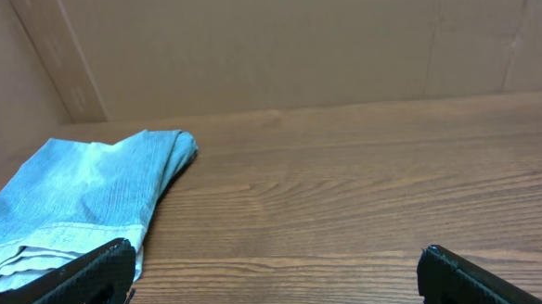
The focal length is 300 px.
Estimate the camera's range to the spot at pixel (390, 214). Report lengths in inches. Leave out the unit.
12.9
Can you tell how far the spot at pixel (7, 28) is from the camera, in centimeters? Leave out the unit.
55.3
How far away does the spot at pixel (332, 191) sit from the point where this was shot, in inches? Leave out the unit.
14.7
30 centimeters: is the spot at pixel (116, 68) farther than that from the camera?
yep
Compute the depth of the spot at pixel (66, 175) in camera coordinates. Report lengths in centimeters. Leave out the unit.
42.3
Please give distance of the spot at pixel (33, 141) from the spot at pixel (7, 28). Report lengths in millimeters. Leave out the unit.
211
